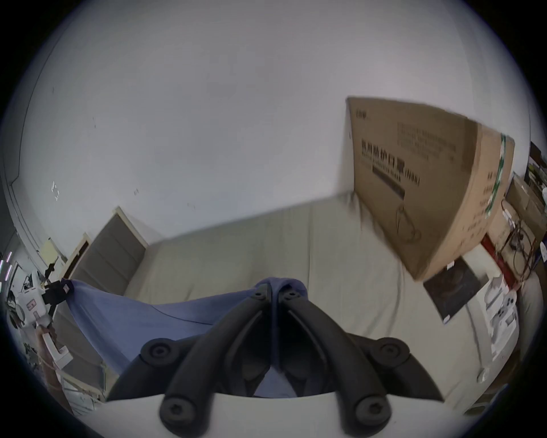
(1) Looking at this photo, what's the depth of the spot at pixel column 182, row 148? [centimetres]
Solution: roughly 64.5 cm
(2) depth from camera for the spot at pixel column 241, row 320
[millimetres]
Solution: roughly 68 mm
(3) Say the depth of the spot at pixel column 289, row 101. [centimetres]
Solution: roughly 55.7 cm
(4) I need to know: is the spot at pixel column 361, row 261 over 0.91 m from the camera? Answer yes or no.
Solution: no
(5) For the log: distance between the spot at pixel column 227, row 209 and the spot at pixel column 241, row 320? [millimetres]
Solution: roughly 842 mm
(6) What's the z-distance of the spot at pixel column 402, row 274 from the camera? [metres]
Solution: roughly 0.401 m
